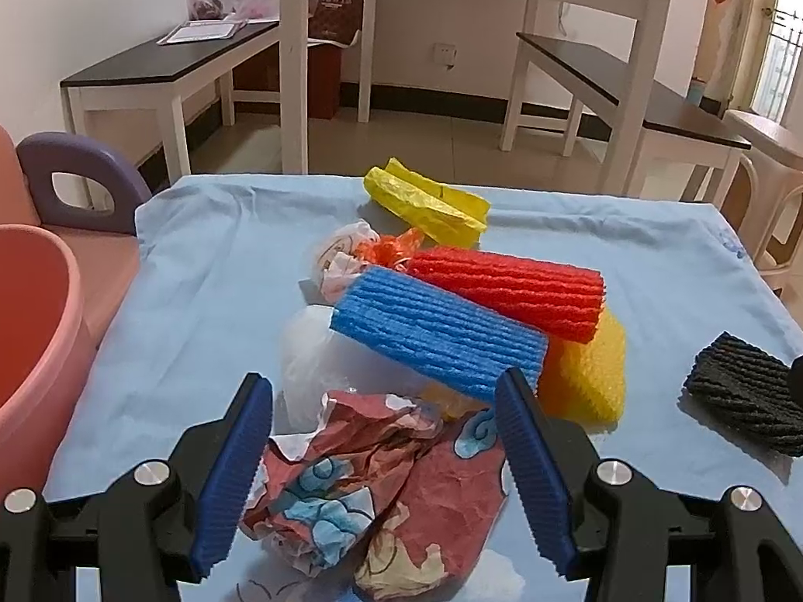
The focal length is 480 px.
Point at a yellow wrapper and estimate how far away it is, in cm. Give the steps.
Location: (428, 204)
Endpoints: (364, 178), (483, 232)
Apparent span = √((483 - 364)² + (232 - 178)²) = 131 px
Physical span ≈ 9.7 cm
Distance = focal length × physical span / apparent span = 480 × 9.7 / 131 = 35.5 cm
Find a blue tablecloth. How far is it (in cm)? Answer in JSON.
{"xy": [211, 305], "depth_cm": 28.4}
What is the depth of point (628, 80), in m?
0.715
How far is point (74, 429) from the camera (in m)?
0.193
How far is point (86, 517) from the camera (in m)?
0.065
